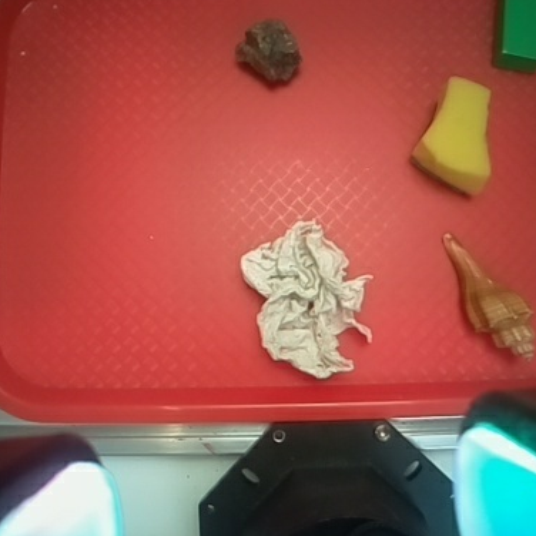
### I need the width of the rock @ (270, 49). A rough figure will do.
41 mm

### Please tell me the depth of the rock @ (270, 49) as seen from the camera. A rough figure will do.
289 mm

